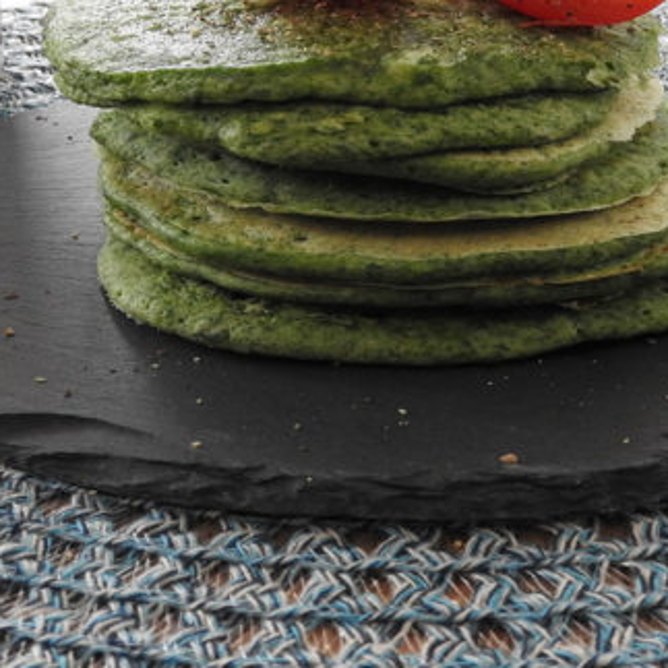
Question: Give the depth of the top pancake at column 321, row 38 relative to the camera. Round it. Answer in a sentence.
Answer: The picture puts the top pancake at column 321, row 38 at a depth of 42 centimeters.

